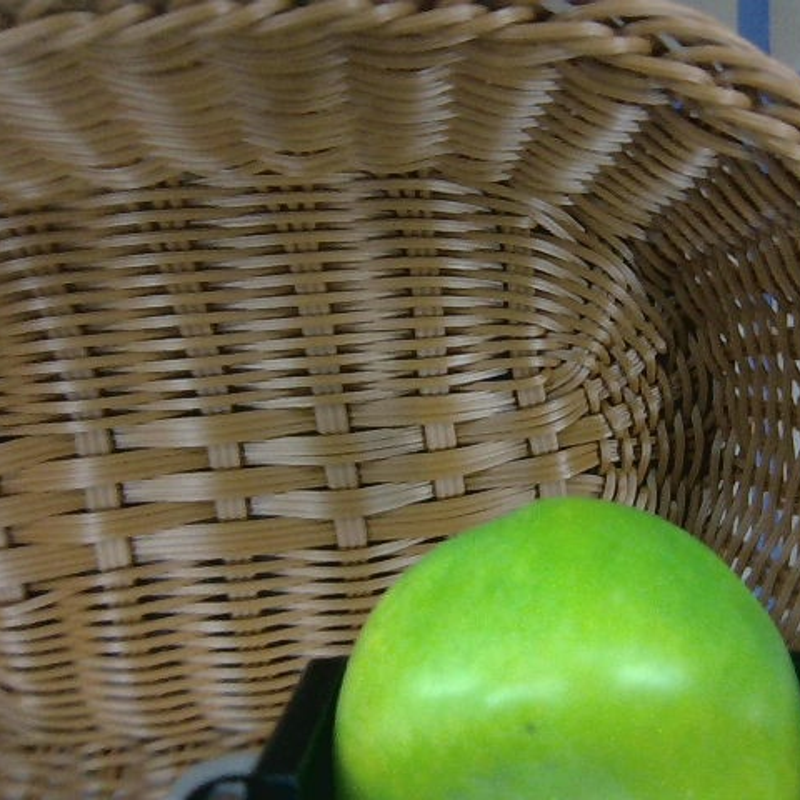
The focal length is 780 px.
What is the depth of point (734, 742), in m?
0.108
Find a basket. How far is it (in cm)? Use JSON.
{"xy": [344, 279], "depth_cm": 22.1}
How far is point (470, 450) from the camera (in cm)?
23.8
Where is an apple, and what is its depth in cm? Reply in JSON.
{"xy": [570, 650], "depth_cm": 10.8}
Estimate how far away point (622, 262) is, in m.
0.239
